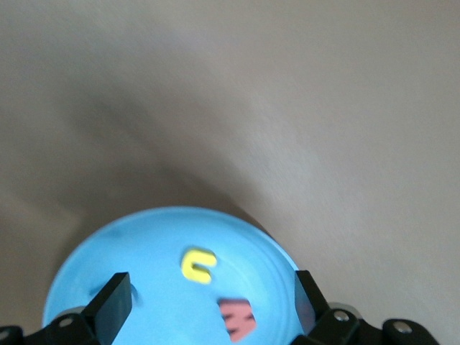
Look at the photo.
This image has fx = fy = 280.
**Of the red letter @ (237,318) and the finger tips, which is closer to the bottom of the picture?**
the red letter @ (237,318)

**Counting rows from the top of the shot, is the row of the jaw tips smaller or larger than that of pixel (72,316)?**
smaller

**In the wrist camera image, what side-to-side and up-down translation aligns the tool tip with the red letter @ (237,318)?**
right 1.6 cm and down 6.2 cm

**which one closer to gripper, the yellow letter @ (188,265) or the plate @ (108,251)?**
the yellow letter

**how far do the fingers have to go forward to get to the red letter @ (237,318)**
about 5.1 cm

